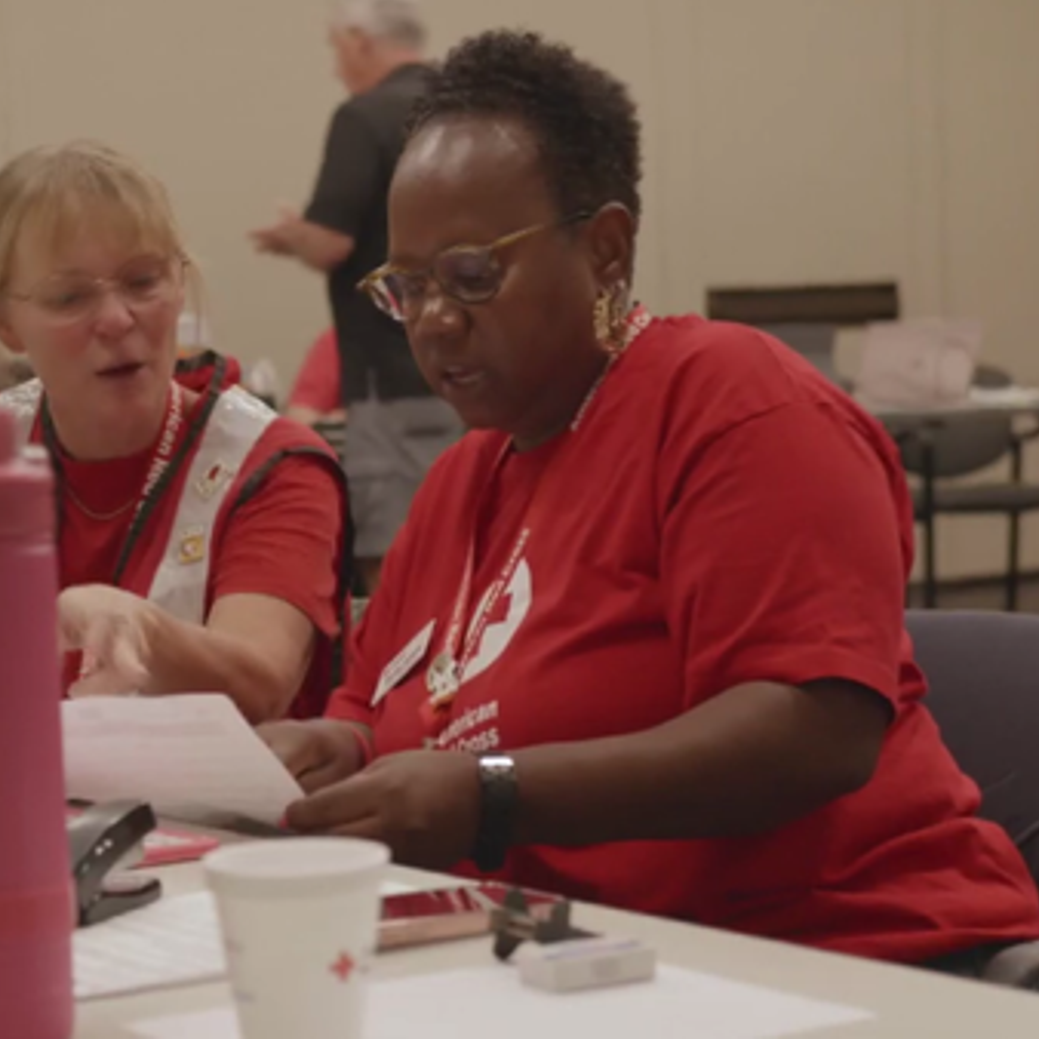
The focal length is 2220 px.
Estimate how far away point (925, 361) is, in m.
6.555
